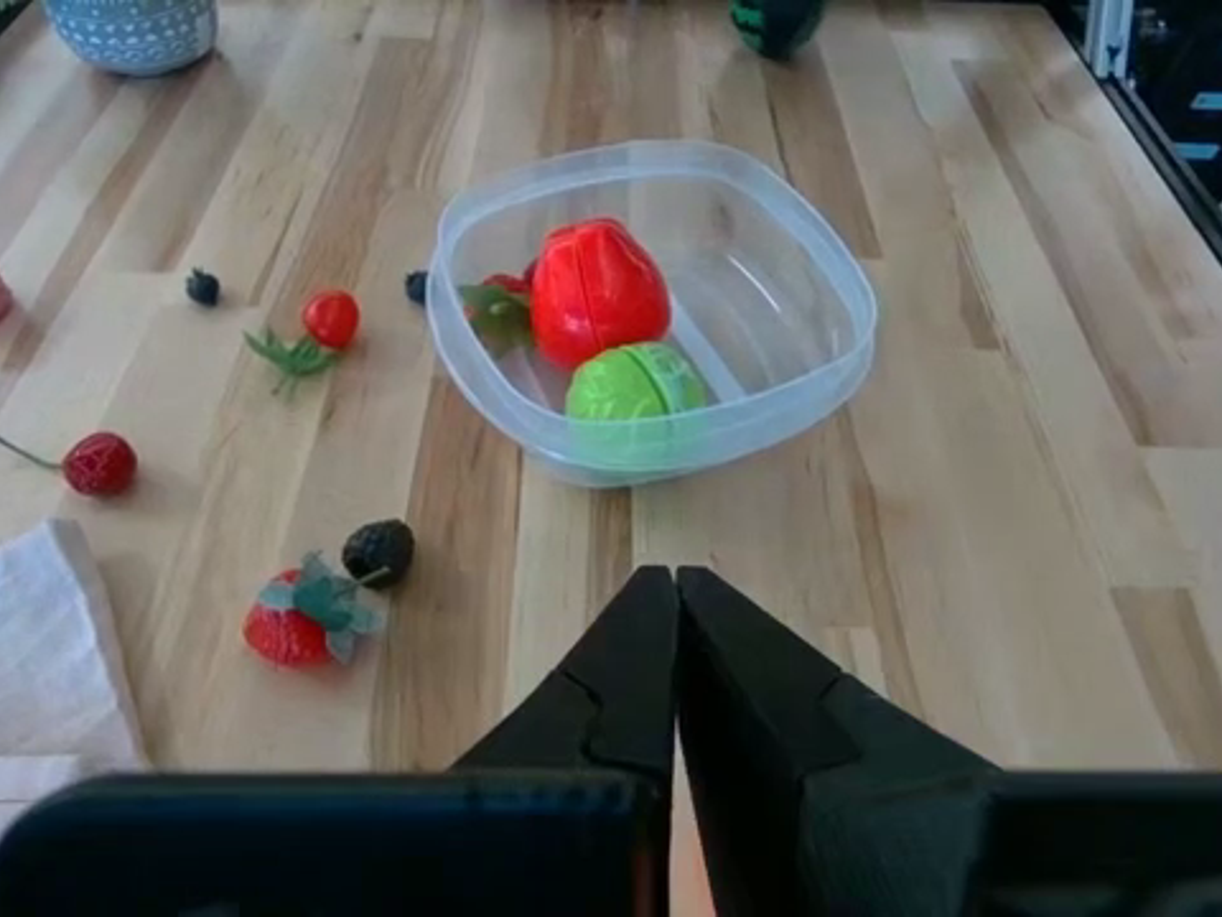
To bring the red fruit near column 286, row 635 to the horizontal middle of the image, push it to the right.
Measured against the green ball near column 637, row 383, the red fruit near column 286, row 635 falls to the left in the image.
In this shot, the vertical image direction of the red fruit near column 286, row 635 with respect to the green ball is down.
